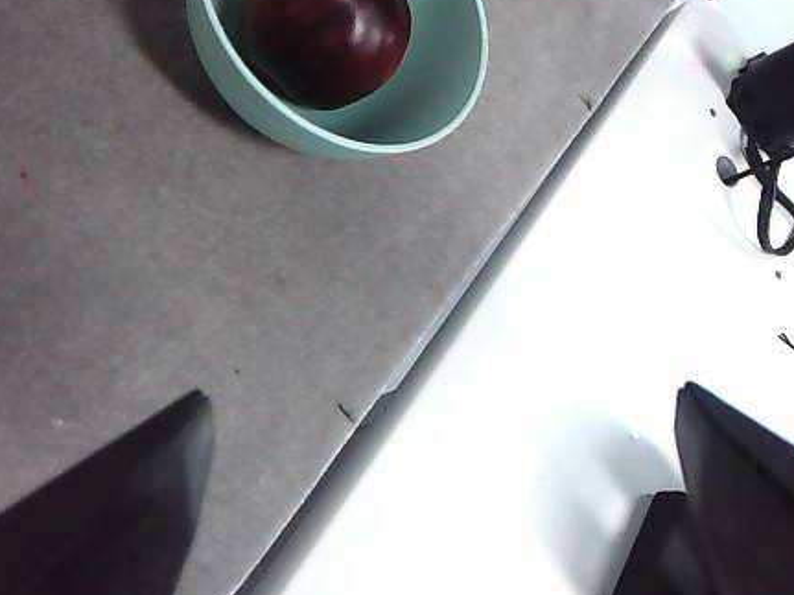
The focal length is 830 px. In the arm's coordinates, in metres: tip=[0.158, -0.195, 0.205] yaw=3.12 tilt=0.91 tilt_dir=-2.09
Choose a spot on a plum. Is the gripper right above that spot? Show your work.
Plum: pixel (326, 23)
Going straight down, the gripper lands at: (148, 498)
Gap right in the image: about 0.026 m
Gap up in the image: about 0.157 m
Image right, in the arm's axes = (cos(yaw), sin(yaw)) = (cos(3.12), sin(3.12)) = (-1.000, 0.022)
Image up, in the arm's axes = (-sin(yaw), cos(yaw)) = (-0.022, -1.000)
Move = gap right * image right + gap up * image up = 0.026 * (-1.000, 0.022) + 0.157 * (-0.022, -1.000) = (-0.029, -0.156) m
Target = tip + move = (0.158, -0.195) + (-0.029, -0.156) = (0.129, -0.351) m
Length of the move = sqrt((-0.029)^2 + (-0.156)^2) = 0.159 m
Lined up (within 0.02 m)? 0.159 >= 0.02, so no
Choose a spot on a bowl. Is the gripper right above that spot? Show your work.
Bowl: pixel (454, 80)
Going straight down, the gripper lands at: (148, 498)
Gap right in the image: about 0.085 m
Gap up in the image: about 0.158 m
Image right, in the arm's axes = (cos(yaw), sin(yaw)) = (cos(3.12), sin(3.12)) = (-1.000, 0.022)
Image up, in the arm's axes = (-sin(yaw), cos(yaw)) = (-0.022, -1.000)
Move = gap right * image right + gap up * image up = 0.085 * (-1.000, 0.022) + 0.158 * (-0.022, -1.000) = (-0.088, -0.156) m
Target = tip + move = (0.158, -0.195) + (-0.088, -0.156) = (0.070, -0.351) m
Length of the move = sqrt((-0.088)^2 + (-0.156)^2) = 0.179 m
Lined up (within 0.02 m)? 0.179 >= 0.02, so no
